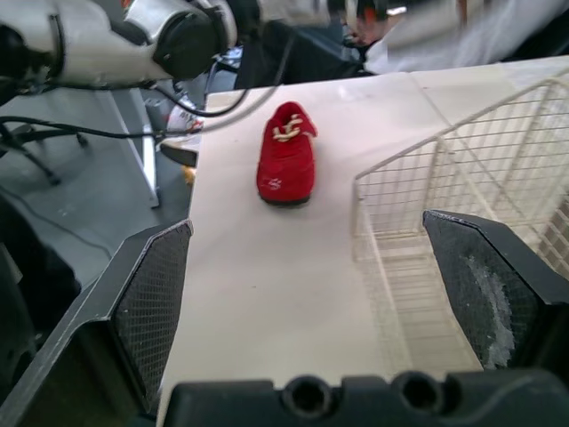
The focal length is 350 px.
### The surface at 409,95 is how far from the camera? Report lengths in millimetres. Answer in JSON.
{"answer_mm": 579}

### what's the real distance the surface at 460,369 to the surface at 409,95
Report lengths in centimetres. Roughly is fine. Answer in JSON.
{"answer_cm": 45}

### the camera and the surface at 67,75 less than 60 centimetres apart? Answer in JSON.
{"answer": true}

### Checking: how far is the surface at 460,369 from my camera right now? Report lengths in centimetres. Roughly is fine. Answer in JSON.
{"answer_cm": 27}

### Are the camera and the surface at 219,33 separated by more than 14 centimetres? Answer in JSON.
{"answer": true}

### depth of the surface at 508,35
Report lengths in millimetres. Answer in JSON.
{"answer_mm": 801}

